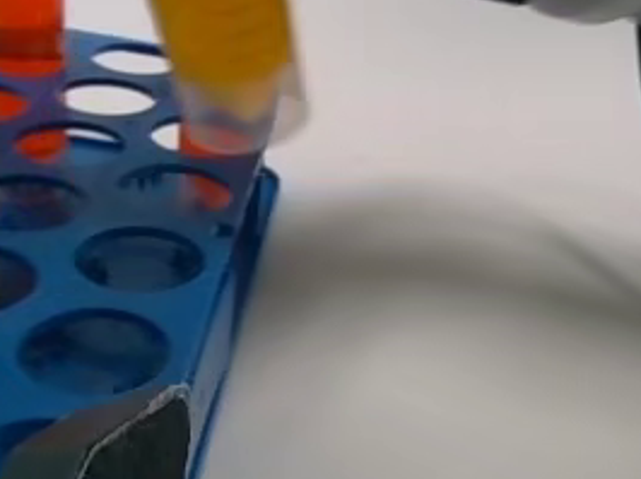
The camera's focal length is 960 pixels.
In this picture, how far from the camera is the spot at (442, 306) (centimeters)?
roughly 30.2 centimeters
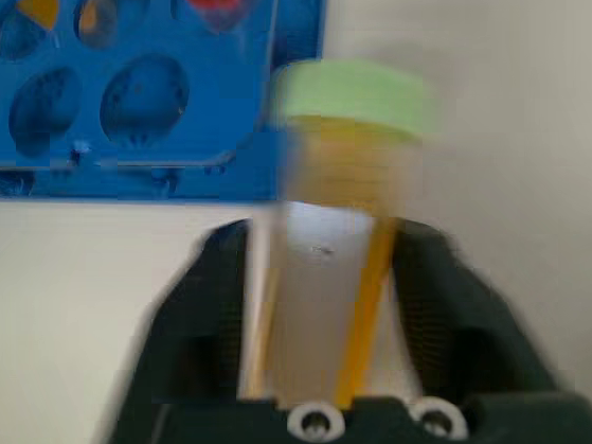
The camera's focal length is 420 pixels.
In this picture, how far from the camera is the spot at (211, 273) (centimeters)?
roughly 8.4 centimeters
